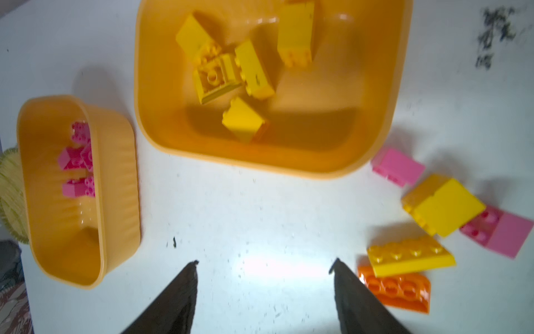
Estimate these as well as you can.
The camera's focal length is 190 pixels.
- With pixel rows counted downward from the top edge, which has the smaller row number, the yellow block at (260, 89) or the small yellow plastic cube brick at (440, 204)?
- The yellow block.
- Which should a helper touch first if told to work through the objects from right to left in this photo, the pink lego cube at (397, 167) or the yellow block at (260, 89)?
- The pink lego cube.
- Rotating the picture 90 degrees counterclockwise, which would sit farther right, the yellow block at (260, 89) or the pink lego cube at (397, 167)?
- The pink lego cube.
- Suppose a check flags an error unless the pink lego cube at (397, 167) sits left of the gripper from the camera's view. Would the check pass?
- No.
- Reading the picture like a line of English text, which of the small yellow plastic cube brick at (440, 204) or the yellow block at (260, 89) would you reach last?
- The small yellow plastic cube brick.
